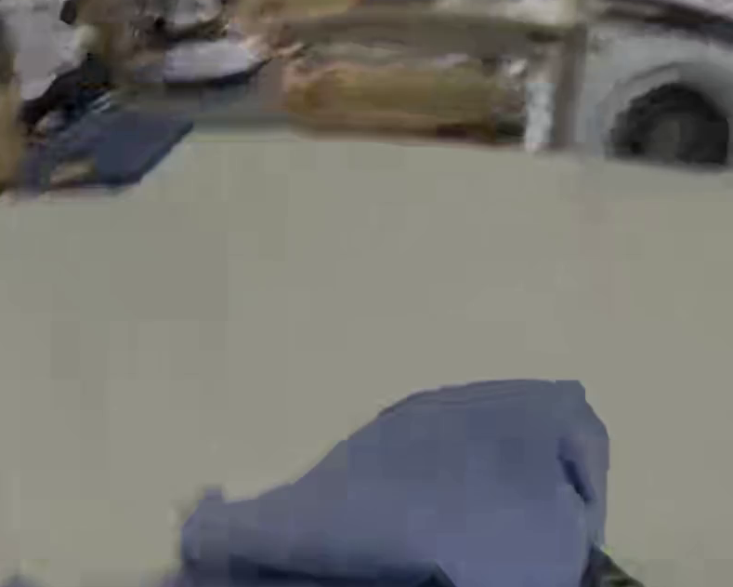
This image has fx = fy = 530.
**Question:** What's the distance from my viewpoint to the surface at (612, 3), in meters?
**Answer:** approximately 1.006 meters

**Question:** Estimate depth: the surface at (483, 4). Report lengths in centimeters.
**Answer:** approximately 137.3 centimeters

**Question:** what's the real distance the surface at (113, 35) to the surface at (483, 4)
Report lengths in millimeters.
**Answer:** approximately 3469 millimeters

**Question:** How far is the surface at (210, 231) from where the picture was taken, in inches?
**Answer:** approximately 25.9 inches

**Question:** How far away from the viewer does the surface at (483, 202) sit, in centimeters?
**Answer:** approximately 69.9 centimeters

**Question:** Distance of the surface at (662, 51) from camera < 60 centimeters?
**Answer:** no

